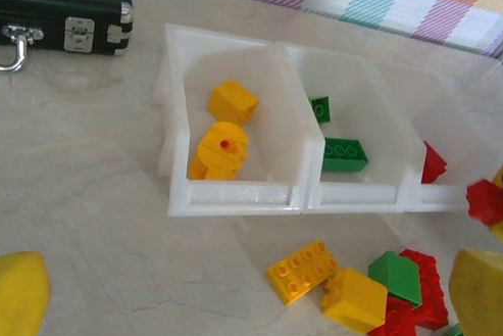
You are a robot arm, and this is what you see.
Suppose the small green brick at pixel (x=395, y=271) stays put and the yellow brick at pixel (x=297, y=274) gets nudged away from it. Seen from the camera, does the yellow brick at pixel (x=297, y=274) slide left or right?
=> left
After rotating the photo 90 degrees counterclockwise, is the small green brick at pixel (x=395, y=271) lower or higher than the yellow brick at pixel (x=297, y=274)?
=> higher
